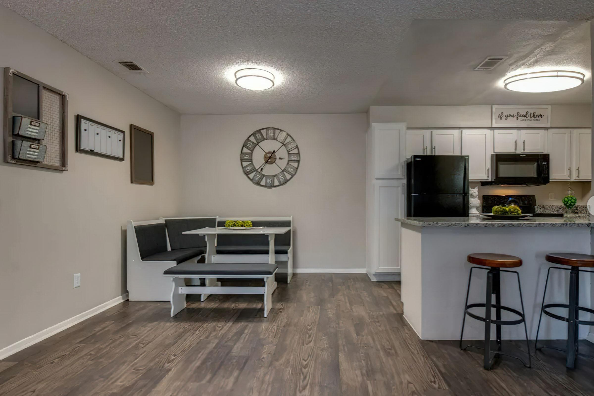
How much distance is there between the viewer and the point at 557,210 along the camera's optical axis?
17.0 ft

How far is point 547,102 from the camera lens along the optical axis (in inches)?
188

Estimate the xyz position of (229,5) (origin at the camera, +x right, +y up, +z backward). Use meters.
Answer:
(-0.44, 1.25, -2.29)

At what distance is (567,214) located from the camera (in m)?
5.04

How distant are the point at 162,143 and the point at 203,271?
7.89 ft

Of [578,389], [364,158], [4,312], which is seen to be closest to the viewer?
[578,389]

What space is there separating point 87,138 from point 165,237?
1567 millimetres

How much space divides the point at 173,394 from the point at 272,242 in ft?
7.48

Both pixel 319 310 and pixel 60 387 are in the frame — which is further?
pixel 319 310

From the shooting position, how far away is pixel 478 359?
228 centimetres

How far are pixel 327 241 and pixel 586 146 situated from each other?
3836 mm

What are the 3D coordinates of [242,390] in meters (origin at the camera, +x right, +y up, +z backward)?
(-0.30, -1.04, -1.90)

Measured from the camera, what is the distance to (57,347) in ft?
8.13

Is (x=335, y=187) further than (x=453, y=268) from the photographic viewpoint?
Yes

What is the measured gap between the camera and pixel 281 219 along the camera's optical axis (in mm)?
5102

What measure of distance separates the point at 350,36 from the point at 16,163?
2.59m

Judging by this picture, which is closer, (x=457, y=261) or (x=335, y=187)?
(x=457, y=261)

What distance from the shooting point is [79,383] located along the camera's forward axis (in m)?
1.97

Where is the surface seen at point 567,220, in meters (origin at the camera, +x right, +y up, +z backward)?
(2.16, -0.18, -2.81)

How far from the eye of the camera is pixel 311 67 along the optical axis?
3.42 m

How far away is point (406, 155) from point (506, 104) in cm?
159

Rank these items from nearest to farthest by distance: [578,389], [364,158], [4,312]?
[578,389] → [4,312] → [364,158]

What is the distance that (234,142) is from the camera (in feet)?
17.6
